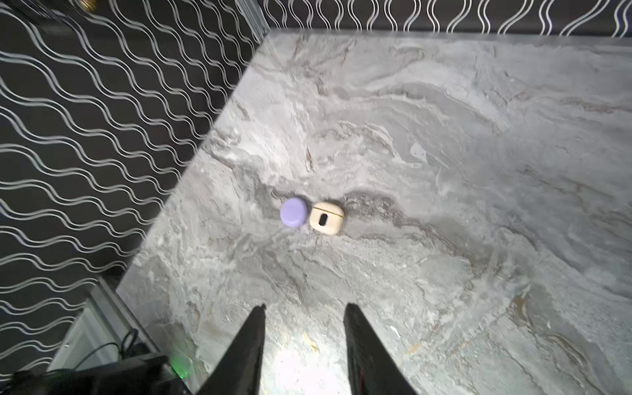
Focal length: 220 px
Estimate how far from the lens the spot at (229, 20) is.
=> The range from the camera to the spot at (229, 20) is 58.2 cm.
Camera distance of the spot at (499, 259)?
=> From the lens, the spot at (499, 259) is about 27.4 cm away.
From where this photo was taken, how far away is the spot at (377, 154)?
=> The estimated depth of the spot at (377, 154) from the camera is 37.7 cm.
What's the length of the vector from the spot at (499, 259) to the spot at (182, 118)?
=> Straight-line distance, the spot at (499, 259) to the spot at (182, 118): 66.8 cm.
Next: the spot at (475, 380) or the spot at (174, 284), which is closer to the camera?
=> Depth-wise, of the spot at (475, 380) and the spot at (174, 284), the nearer is the spot at (475, 380).
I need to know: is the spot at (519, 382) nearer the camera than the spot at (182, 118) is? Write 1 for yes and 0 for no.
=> 1
